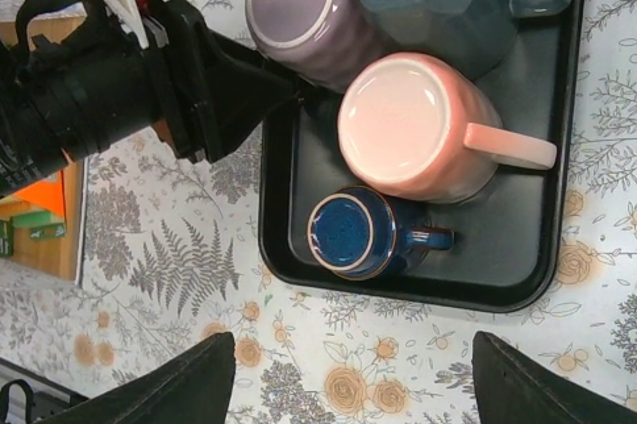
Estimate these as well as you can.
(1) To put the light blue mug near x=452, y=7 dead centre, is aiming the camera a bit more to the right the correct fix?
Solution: yes
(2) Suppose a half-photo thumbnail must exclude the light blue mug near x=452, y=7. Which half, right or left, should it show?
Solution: left
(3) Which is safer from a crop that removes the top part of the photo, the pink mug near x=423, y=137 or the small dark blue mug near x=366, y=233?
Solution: the small dark blue mug
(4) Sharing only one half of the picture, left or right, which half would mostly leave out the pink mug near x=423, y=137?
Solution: left
